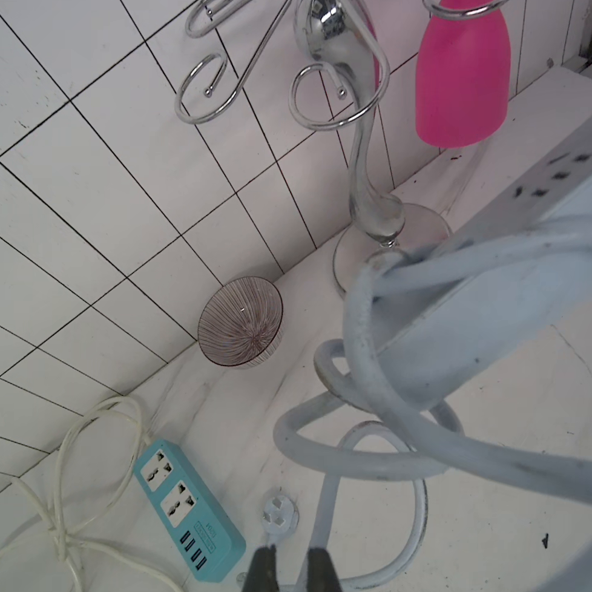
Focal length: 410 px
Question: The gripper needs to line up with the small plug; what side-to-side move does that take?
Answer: left by 0.6 centimetres

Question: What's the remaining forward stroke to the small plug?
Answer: 23.0 centimetres

